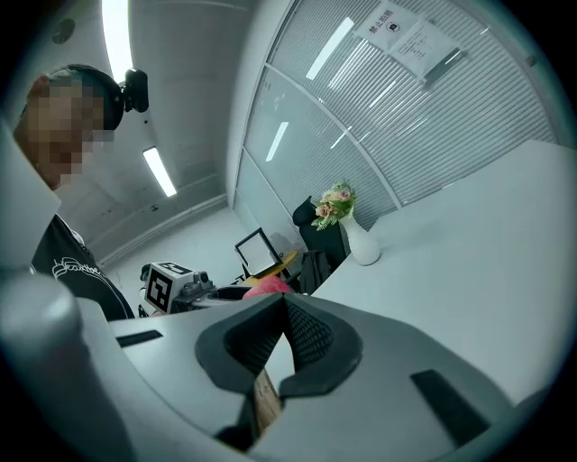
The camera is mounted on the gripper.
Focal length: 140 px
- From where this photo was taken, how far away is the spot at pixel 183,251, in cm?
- 306.2cm.
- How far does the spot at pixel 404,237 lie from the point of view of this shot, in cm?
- 42.7cm.
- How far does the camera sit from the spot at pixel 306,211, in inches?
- 42.9in.
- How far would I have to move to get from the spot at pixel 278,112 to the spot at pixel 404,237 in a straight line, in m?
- 1.421m.
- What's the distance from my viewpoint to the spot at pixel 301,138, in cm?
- 105.9cm.
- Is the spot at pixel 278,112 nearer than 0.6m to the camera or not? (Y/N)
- N.
